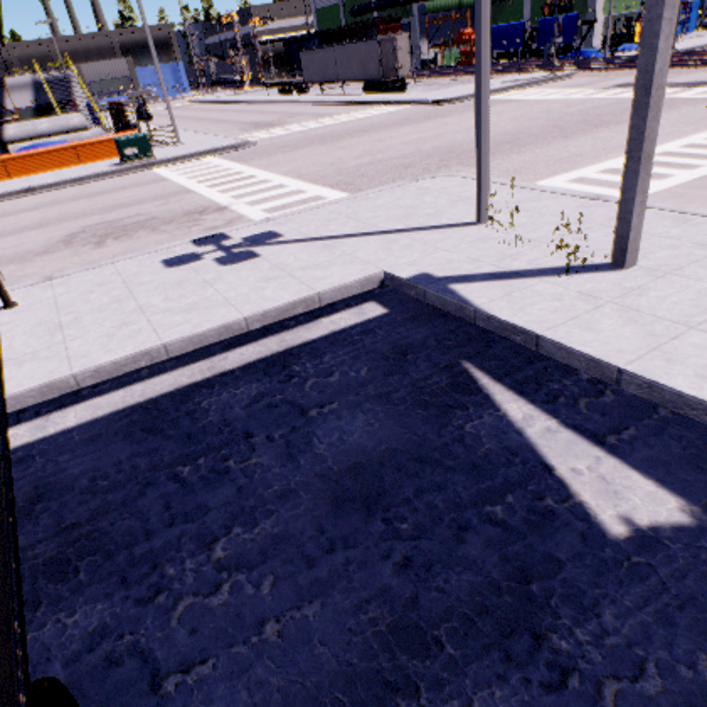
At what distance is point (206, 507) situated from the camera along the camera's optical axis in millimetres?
5644

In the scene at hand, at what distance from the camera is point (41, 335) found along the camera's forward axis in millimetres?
8726

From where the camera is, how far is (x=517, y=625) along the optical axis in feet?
13.7

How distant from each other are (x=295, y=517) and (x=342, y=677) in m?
1.75

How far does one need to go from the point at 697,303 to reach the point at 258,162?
19.7 m

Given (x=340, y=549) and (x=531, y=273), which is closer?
(x=340, y=549)

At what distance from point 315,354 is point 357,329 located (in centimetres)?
92

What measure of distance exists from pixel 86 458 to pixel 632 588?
6098mm

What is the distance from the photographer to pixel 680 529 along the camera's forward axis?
481 centimetres

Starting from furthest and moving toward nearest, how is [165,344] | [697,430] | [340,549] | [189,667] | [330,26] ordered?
[330,26], [165,344], [697,430], [340,549], [189,667]

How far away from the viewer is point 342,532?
5163 mm

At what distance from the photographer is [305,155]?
23061mm

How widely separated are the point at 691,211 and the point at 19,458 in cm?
1117

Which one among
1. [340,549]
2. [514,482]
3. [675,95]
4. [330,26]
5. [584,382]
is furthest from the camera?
[330,26]

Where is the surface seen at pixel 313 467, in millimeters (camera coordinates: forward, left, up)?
(6015, 452, -1314)

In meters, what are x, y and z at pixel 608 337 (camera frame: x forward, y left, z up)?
(6.27, -2.95, 0.15)

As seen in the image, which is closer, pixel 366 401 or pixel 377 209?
pixel 366 401

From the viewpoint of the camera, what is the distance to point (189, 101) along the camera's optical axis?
7725 cm

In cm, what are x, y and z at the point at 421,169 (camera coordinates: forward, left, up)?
(1751, -212, 563)

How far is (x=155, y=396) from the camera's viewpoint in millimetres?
7586

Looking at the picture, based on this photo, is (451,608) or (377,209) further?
(377,209)

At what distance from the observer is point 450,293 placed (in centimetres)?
799

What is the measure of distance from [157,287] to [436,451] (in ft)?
21.4
